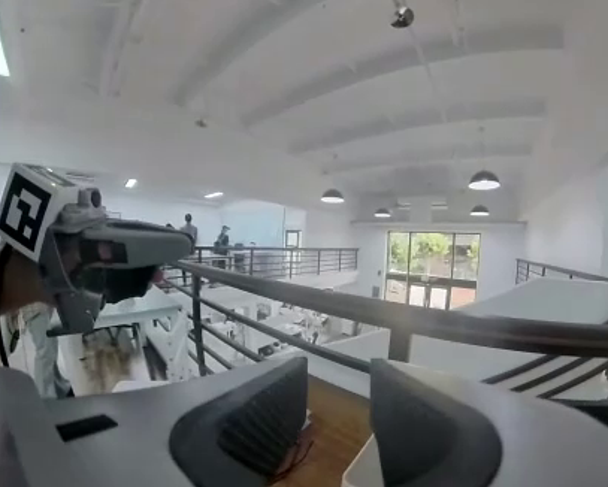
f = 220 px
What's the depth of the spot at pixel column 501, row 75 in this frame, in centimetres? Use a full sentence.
In this image, the depth of the spot at pixel column 501, row 75 is roughly 214.1 centimetres.
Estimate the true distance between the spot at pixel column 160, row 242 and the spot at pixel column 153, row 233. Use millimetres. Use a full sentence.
The estimated distance from the spot at pixel column 153, row 233 to the spot at pixel column 160, row 242 is 12 millimetres.
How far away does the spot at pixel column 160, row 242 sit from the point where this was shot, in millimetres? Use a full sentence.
The spot at pixel column 160, row 242 has a depth from the camera of 208 millimetres.
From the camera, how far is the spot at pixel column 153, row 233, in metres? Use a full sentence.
The range from the camera to the spot at pixel column 153, row 233 is 0.207 metres.
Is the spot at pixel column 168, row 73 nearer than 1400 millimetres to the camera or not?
No.
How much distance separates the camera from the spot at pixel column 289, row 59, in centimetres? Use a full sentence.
Along the camera's viewing axis, the spot at pixel column 289, row 59 is 289.3 centimetres out.
